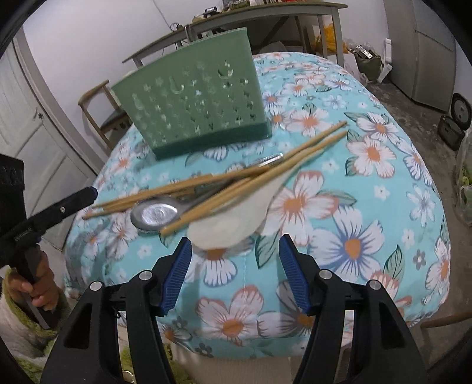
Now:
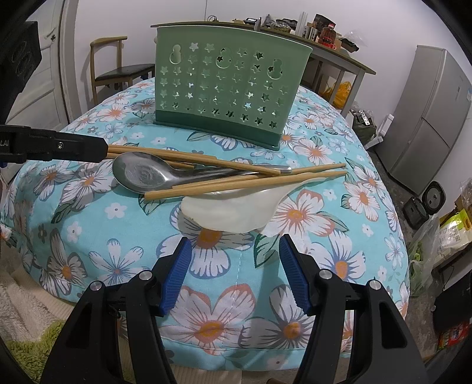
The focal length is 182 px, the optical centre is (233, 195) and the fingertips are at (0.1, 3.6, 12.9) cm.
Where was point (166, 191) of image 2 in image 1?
[175, 223]
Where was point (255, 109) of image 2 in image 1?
[229, 111]
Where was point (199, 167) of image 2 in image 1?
[199, 189]
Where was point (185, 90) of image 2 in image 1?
[163, 124]
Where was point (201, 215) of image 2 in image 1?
[206, 235]
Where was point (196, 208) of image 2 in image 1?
[202, 229]
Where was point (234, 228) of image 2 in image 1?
[234, 239]
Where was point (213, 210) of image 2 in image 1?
[216, 226]
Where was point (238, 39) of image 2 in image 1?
[176, 60]
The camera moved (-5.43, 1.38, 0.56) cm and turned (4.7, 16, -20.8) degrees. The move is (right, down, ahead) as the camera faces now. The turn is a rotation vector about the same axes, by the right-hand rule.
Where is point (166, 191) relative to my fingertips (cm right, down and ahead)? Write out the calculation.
In image 1: (175, 223)
Lens distortion: small
With the camera's turn undone = (175, 223) rotated by (-4.7, -16, 20.8) degrees = (101, 207)
Parallax in x = 101 − 166 = -65 px
Pixels from centre = 101 − 233 = -132 px
Depth = (focal length × move right − pixels from centre × move ahead) / parallax = (182 × (-5.43) − (-132) × 0.56) / (-65) = (-988.26 − (-73.92)) / (-65) = -914.34 / (-65) = 14.1 cm
Right of the camera ≈ -5.5 cm
Down from the camera ≈ -0.3 cm
Offset = (right, down, depth) − fingertips = (-5.5, -0.3, 14.1) − (0.1, 3.6, 12.9) = (-5.6, -3.9, 1.2) cm
Is that point where the fingertips would close? no
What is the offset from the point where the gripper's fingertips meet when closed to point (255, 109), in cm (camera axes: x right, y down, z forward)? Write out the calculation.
In image 1: (229, 111)
Lens distortion: small
With the camera's turn undone = (229, 111) rotated by (-4.7, -16, 20.8) degrees = (207, 122)
Parallax in x = 207 − 255 = -48 px
Pixels from centre = 207 − 233 = -26 px
Depth = (focal length × move right − pixels from centre × move ahead) / parallax = (182 × (-5.43) − (-26) × 0.56) / (-48) = (-988.26 − (-14.56)) / (-48) = -973.7 / (-48) = 20.3 cm
Right of the camera ≈ 2.6 cm
Down from the camera ≈ -10.4 cm
Offset = (right, down, depth) − fingertips = (2.6, -10.4, 20.3) − (0.1, 3.6, 12.9) = (2.5, -14.0, 7.4) cm
Is that point where the fingertips would close? no
